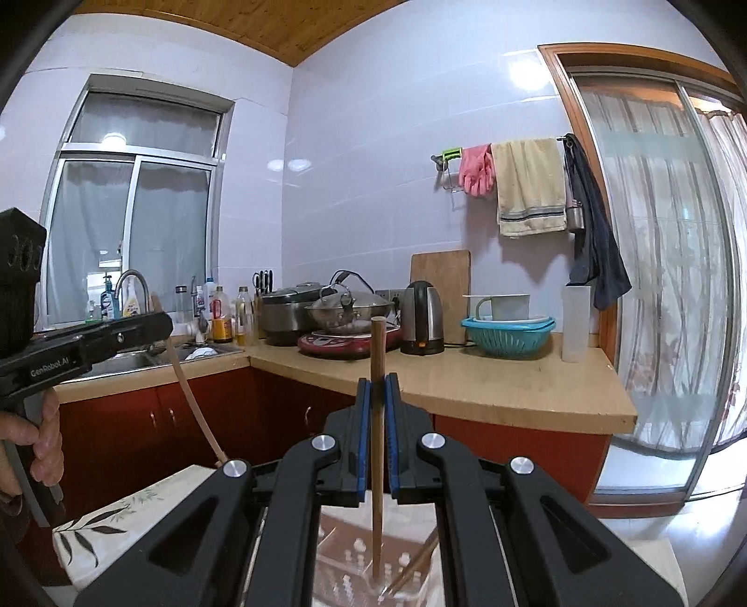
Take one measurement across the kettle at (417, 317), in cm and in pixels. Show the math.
Real span ≈ 13.3 cm
Endpoints: (400, 317), (442, 317)
Apparent span = 442 − 400 = 42 px
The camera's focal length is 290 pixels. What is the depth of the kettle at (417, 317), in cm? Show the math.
Depth = focal length × real span ÷ apparent span = 290 × 13.3 ÷ 42 = 91.8 cm
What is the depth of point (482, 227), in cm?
99.5
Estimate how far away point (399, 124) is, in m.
1.153
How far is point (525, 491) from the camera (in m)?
0.054
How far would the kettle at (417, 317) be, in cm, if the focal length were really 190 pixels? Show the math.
Depth = focal length × real span ÷ apparent span = 190 × 13.3 ÷ 42 = 60.2 cm
